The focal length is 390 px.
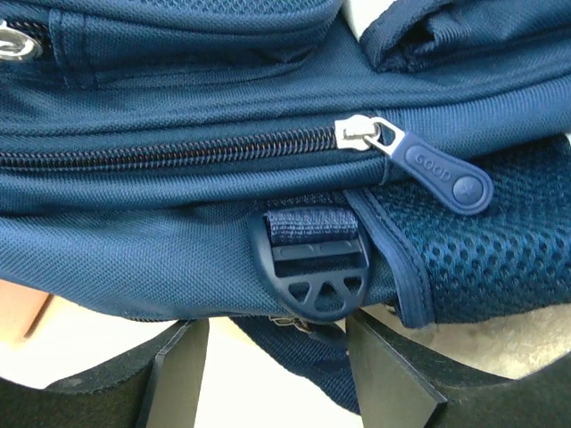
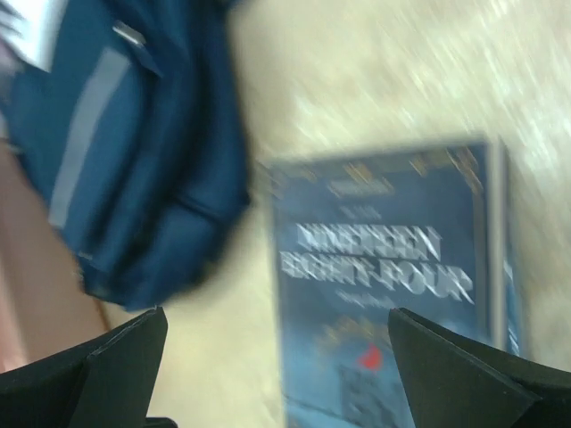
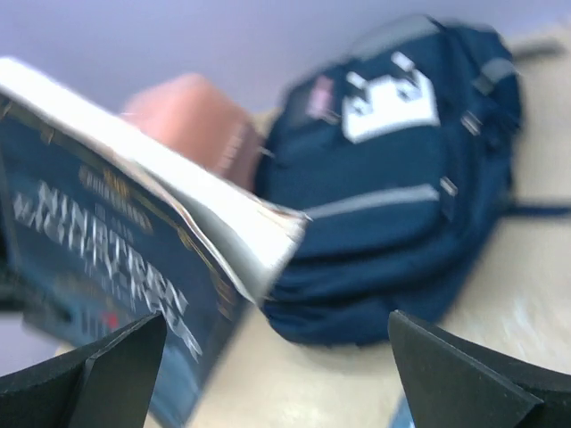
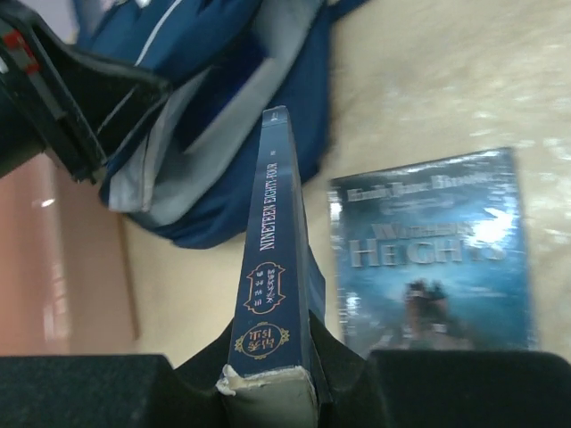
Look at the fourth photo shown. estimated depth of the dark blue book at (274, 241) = 11.5 cm
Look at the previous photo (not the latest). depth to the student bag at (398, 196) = 40.8 cm
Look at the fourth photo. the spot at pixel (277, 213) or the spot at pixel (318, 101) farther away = the spot at pixel (318, 101)
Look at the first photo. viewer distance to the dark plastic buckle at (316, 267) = 11.3 cm
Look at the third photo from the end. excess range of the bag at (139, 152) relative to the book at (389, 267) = 8.0 cm
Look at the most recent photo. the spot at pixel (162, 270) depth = 50.6 cm
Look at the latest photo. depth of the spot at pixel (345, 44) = 38.3 cm
